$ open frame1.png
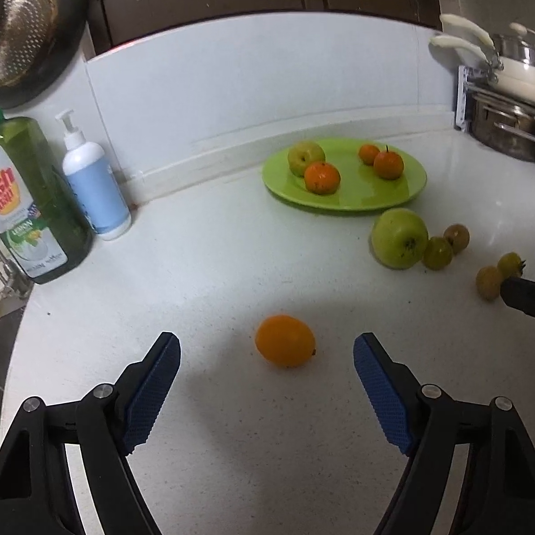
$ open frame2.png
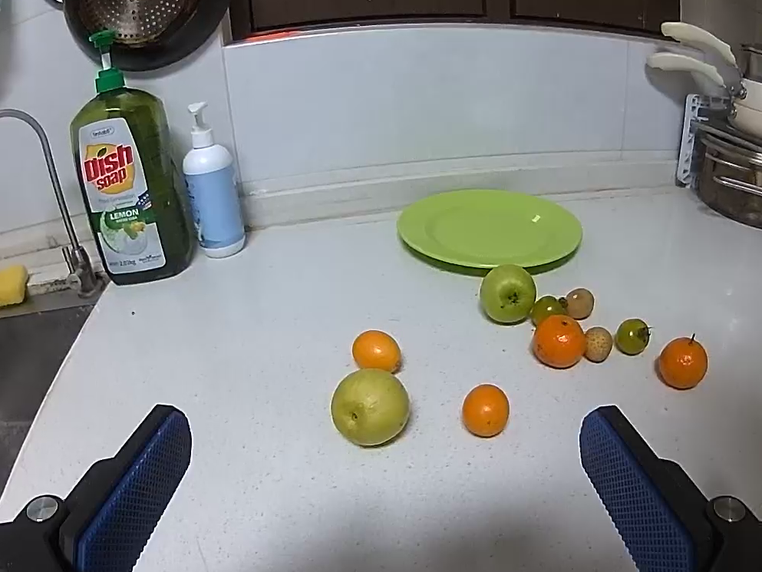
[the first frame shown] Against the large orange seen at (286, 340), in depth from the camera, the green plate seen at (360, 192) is farther.
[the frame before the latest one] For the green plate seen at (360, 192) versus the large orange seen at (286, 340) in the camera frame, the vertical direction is up.
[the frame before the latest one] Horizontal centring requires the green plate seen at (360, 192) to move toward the left.
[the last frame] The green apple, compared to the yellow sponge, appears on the right side in the image.
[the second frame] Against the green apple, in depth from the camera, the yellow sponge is farther.
